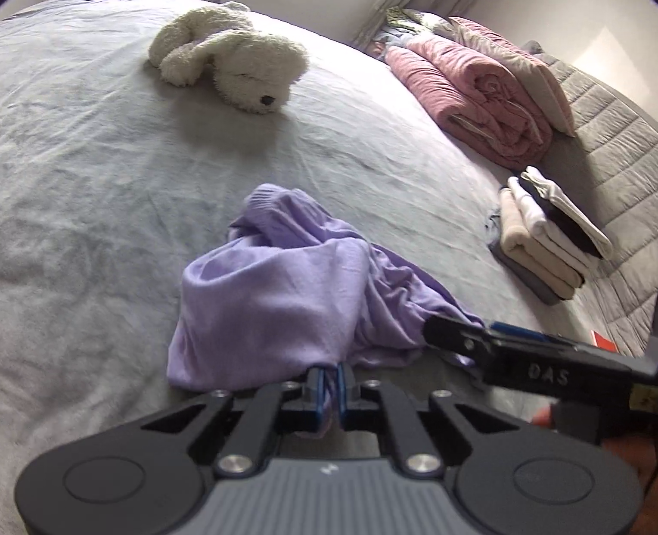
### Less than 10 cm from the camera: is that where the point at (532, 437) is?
yep

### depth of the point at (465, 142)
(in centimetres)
Its depth is about 93.9 cm.

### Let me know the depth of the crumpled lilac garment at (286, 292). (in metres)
Maybe 0.162 m.

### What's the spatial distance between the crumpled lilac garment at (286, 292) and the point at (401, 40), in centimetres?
Best guess: 192.8 cm.

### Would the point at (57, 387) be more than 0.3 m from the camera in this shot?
nope

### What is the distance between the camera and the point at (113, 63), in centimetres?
Depth: 33.6 cm.

